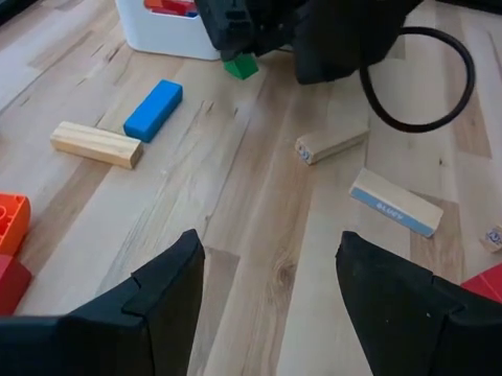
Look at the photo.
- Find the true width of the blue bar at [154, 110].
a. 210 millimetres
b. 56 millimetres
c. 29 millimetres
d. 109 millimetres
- c. 29 millimetres
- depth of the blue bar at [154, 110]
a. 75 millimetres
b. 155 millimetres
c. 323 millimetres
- c. 323 millimetres
